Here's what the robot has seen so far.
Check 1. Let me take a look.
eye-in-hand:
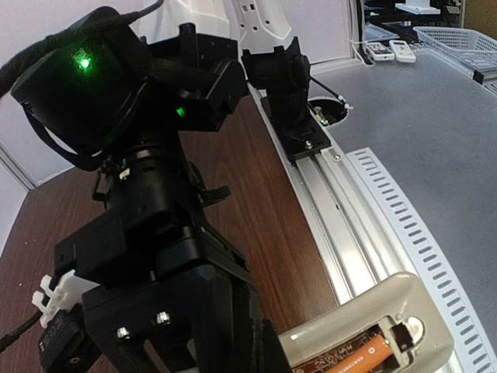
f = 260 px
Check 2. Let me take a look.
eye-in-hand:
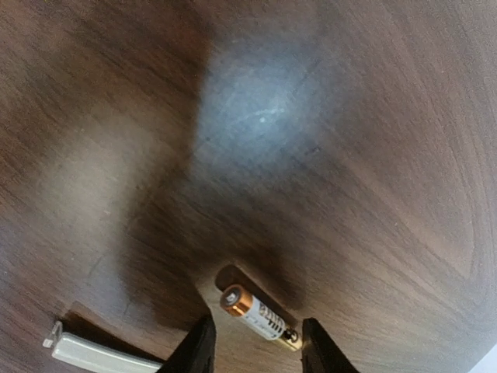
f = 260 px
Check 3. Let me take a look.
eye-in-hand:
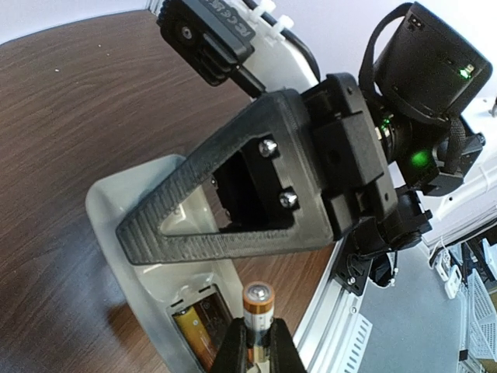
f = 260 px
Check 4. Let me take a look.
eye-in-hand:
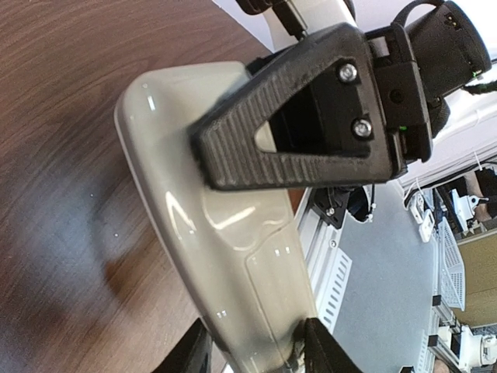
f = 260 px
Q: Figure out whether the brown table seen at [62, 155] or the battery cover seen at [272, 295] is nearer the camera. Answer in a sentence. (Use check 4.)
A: That's the battery cover.
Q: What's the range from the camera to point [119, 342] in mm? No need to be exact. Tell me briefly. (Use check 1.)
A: 82 mm or so.
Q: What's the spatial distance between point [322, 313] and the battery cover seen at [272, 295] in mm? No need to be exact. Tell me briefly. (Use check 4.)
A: About 273 mm, straight-line.
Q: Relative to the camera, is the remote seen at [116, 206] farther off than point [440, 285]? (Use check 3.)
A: No
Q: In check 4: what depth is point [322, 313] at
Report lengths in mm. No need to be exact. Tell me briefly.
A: Looks like 307 mm.
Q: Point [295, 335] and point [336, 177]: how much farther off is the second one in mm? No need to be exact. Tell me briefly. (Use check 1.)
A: by 240 mm
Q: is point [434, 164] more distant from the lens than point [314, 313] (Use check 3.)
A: No
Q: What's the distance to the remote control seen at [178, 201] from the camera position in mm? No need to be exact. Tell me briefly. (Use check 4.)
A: 60 mm or so.
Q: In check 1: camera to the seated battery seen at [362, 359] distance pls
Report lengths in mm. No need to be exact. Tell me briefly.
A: Depth: 76 mm.
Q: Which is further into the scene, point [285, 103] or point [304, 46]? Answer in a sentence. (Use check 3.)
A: Point [304, 46] is further.
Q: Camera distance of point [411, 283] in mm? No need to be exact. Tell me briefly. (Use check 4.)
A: Roughly 482 mm from the viewpoint.
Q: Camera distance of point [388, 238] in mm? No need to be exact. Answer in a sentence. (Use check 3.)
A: That's 356 mm.
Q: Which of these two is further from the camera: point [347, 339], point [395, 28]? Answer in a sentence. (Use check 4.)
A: Point [347, 339] is further.
